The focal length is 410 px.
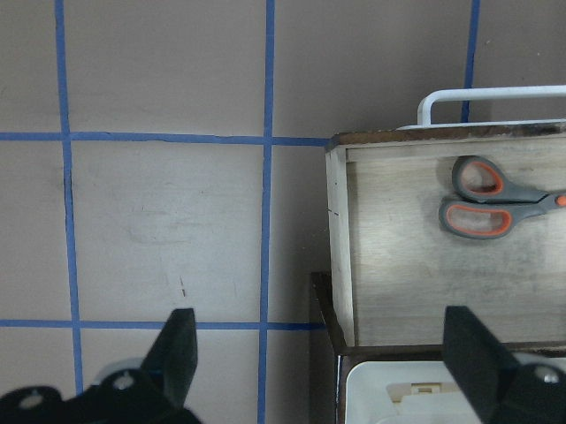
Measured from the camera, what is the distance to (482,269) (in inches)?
15.75

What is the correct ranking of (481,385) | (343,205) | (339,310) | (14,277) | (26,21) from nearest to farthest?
(481,385) < (343,205) < (339,310) < (26,21) < (14,277)

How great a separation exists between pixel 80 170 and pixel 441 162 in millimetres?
408

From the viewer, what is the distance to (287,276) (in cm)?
52.3

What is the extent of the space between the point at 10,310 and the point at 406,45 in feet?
1.92

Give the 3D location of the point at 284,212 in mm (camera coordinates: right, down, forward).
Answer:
(-7, 2, 511)

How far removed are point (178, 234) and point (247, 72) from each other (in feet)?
0.70

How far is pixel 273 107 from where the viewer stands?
0.49m

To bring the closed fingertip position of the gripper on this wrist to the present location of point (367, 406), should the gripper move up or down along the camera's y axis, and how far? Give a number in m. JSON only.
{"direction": "down", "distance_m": 0.097}

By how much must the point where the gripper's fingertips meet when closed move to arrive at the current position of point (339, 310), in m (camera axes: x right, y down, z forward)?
(0.034, 0.055, 0.228)

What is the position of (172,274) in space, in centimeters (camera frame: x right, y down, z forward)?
(-14.7, 8.0, 51.8)

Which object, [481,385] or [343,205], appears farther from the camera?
[343,205]

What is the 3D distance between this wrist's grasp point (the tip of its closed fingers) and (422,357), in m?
0.19

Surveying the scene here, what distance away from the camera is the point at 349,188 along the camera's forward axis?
389 mm

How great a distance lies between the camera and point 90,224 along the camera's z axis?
1.656 ft

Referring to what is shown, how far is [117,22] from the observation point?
0.47 m

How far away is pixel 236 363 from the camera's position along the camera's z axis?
0.54 m

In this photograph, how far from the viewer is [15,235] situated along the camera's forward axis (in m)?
0.50

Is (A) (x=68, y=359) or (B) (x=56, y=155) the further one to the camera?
(A) (x=68, y=359)

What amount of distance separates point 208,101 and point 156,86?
0.205ft

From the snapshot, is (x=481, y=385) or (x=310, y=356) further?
(x=310, y=356)

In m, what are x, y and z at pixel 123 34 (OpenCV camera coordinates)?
(-0.191, -0.202, 0.473)

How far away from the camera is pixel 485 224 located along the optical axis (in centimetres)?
39.8

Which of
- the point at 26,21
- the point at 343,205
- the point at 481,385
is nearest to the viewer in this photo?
the point at 481,385

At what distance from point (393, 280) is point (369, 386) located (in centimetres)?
12.2

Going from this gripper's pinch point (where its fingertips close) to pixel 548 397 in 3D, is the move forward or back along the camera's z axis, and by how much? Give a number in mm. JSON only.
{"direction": "back", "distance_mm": 70}

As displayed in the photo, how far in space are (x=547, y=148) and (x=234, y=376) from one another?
44.8cm
